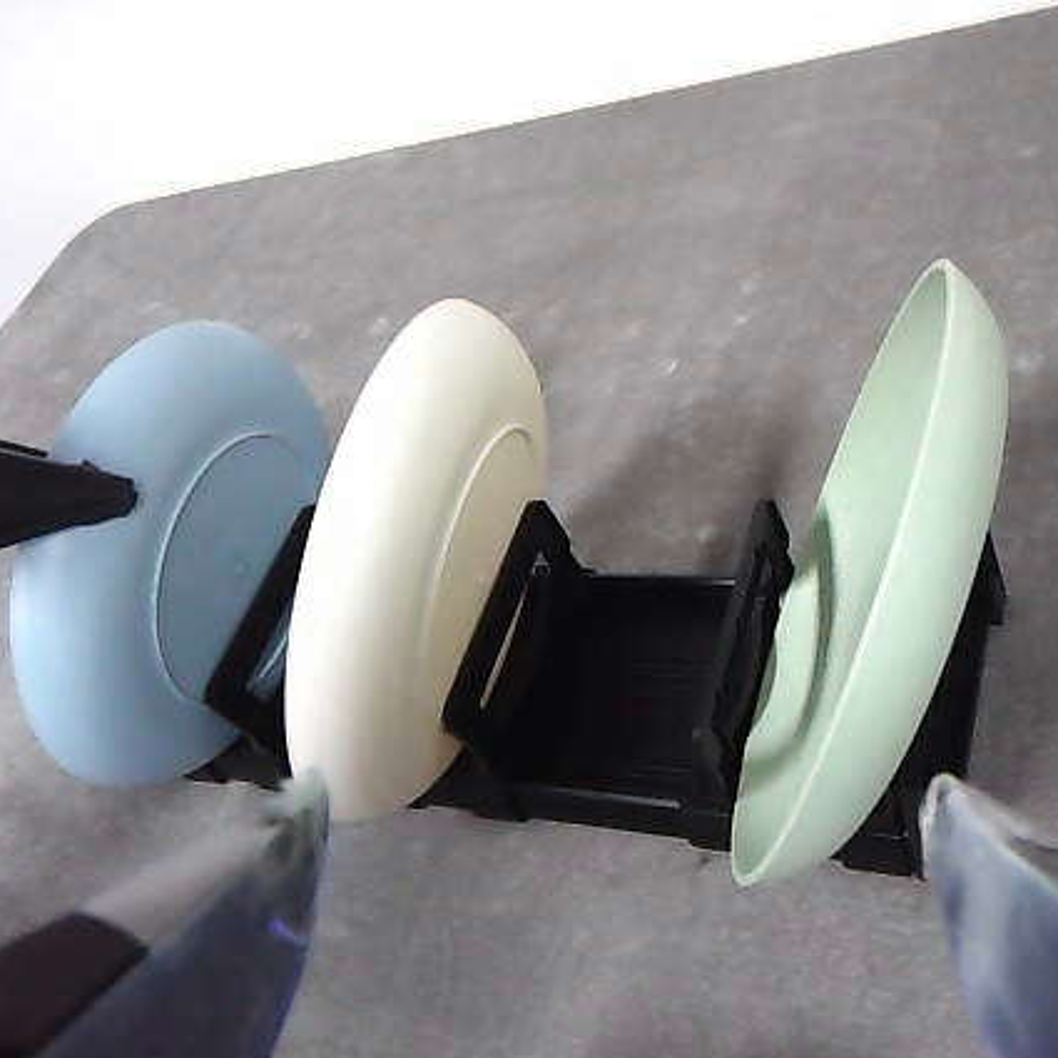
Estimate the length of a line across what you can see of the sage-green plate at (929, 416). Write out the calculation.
Real span ~ 16.0 cm
Opposite edges: (795, 870), (968, 282)
Span in pixels = sqrt((968 - 795)**2 + (870 - 282)**2) = 613 px
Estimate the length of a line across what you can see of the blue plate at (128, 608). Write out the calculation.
Real span ~ 19.0 cm
Opposite edges: (82, 778), (233, 327)
Span in pixels = sqrt((233 - 82)**2 + (778 - 327)**2) = 476 px
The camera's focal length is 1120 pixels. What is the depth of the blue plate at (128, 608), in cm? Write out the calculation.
Depth = focal length * real span / span in pixels = 1120 * 19.0 / 476 = 44.7 cm
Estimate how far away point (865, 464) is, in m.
0.406
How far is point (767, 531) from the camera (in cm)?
41.5
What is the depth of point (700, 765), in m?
0.398
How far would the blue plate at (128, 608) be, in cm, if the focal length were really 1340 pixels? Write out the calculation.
Depth = focal length * real span / span in pixels = 1340 * 19.0 / 476 = 53.5 cm
